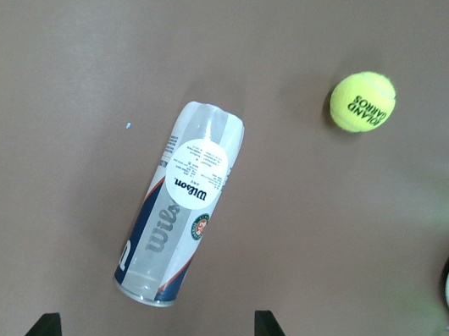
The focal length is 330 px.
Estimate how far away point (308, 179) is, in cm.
42.8
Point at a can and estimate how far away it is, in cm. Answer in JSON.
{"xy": [205, 141], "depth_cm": 32.1}
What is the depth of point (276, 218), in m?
0.429
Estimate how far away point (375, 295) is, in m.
0.483
